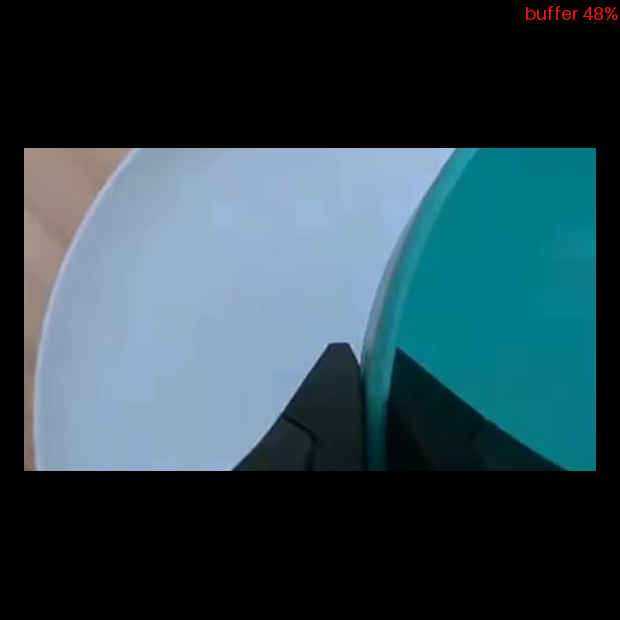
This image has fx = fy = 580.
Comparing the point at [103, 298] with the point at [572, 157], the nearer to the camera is the point at [572, 157].
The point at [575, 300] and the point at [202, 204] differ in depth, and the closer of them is the point at [575, 300].
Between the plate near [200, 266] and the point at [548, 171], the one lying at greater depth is the plate near [200, 266].
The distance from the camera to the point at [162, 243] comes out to 205 mm.
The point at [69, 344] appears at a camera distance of 188 mm.
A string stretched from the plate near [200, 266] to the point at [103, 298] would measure 36 mm.
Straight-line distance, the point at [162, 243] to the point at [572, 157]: 137 mm.
